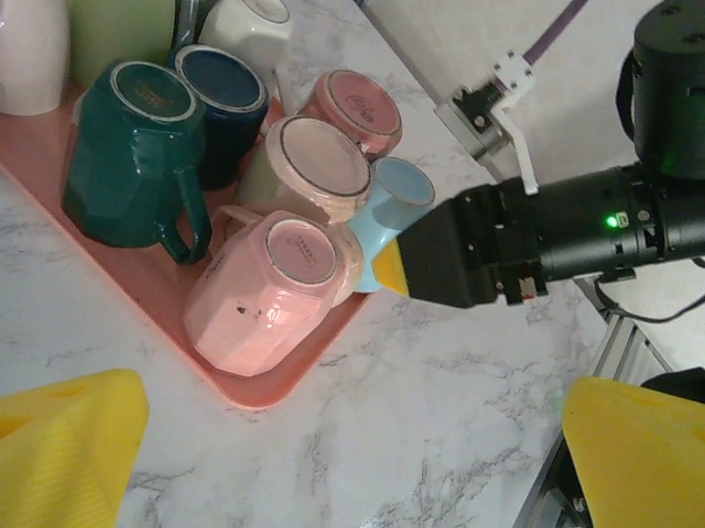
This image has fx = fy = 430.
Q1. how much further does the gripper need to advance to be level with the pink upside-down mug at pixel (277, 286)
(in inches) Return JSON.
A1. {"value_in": 5.0}

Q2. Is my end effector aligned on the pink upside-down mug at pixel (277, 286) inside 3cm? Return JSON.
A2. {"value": false}

